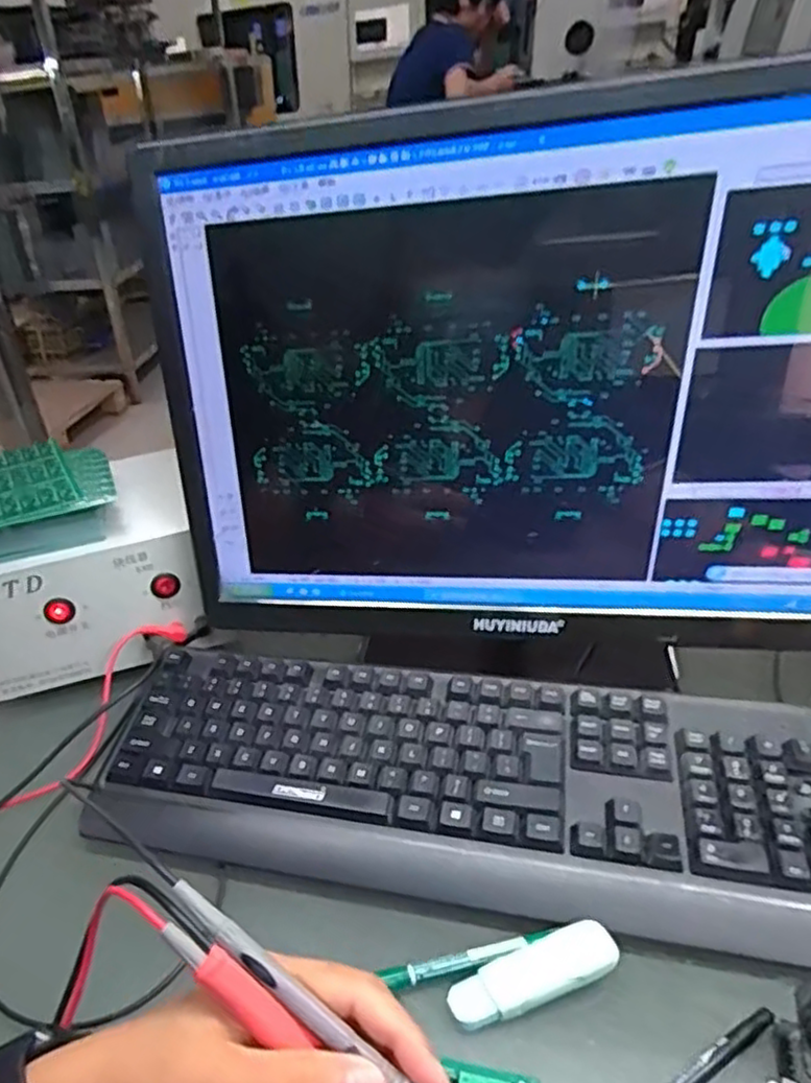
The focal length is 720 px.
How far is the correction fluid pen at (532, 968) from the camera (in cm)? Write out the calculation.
Edge pixels: (449, 1012), (613, 939)
Physical span across the line of sight ≈ 9.0 cm
Span in pixels = √((613 − 449)² + (1012 − 939)²) = 180 px
Distance = focal length × physical span ÷ span in pixels = 720 × 9.0 ÷ 180 = 36.0 cm
